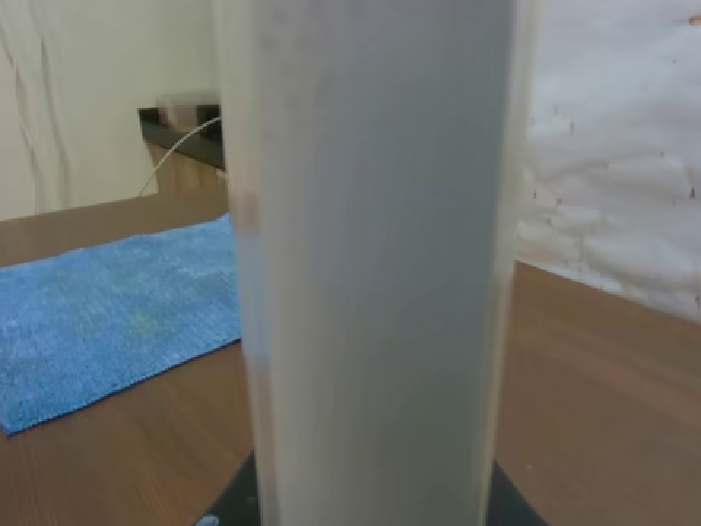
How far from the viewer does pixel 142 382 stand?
352 millimetres

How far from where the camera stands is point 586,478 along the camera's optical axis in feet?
0.866

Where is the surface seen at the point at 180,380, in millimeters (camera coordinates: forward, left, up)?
(353, 124, -86)

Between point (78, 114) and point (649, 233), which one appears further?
point (78, 114)

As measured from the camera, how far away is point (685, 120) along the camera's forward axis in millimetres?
385

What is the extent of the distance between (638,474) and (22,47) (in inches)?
69.68

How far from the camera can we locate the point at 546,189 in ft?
1.614

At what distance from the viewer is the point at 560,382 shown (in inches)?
13.39

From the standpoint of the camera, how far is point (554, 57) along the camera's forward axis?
459 mm

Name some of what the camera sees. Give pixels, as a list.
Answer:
- pipette [368,263]

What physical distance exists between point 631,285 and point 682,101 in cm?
16.6

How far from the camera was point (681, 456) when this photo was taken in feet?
0.904

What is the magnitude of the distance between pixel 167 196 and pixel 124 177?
1.062 meters

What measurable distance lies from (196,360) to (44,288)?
0.223 meters

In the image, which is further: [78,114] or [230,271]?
[78,114]

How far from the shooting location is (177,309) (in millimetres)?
442

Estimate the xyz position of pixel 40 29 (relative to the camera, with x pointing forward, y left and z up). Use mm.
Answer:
(1426, 909, 683)
